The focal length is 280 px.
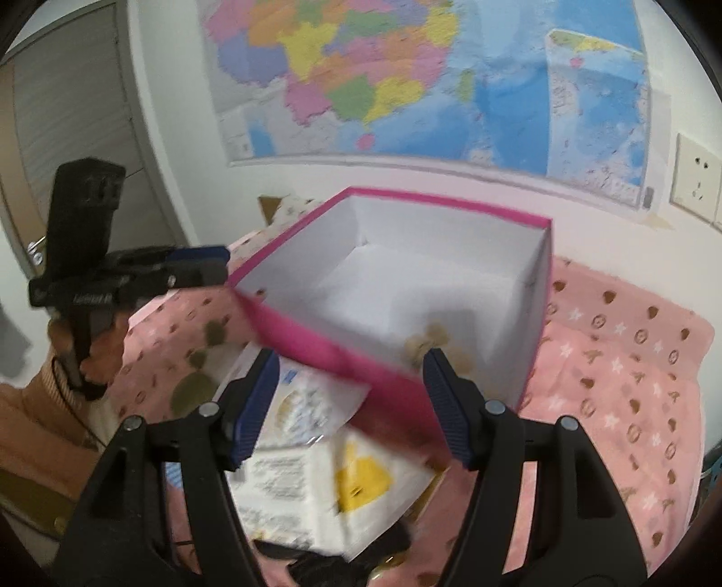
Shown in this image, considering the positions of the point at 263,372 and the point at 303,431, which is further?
the point at 303,431

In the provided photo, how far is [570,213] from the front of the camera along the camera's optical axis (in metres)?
0.255

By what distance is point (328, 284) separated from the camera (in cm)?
40.6

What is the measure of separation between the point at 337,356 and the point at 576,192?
32.6cm

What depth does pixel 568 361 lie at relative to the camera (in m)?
0.232

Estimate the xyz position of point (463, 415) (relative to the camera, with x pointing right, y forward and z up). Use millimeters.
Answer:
(34, 72, -40)

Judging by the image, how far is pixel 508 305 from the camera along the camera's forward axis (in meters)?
0.306

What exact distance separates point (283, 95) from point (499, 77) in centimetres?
39.7

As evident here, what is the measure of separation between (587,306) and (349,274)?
0.349 m

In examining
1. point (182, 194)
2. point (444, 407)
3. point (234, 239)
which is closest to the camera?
point (444, 407)

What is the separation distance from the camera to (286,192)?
617mm

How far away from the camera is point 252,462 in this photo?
0.184m

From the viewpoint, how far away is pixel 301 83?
0.397m

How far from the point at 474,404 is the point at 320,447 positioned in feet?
0.428

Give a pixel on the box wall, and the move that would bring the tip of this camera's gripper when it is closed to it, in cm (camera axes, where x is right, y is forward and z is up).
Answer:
(324,348), offset (-2.1, 8.0, -1.3)

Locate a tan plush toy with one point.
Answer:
(429,346)

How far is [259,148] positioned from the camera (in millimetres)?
584

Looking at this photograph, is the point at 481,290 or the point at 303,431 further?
the point at 481,290

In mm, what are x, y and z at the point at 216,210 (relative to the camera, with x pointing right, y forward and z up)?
(-524, 977, 289)
